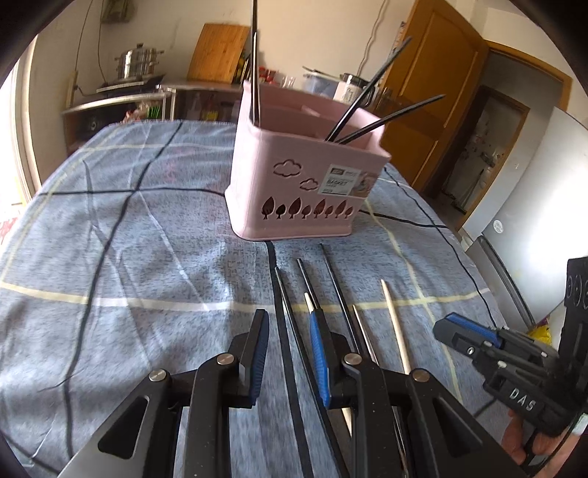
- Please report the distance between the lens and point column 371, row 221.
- roughly 30.5 cm
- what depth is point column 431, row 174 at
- roughly 158.6 cm
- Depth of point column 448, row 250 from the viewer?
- roughly 32.4 cm
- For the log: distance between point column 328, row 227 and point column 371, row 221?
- roughly 8.7 cm
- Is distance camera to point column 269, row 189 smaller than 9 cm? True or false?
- false
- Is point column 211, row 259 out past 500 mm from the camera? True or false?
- false
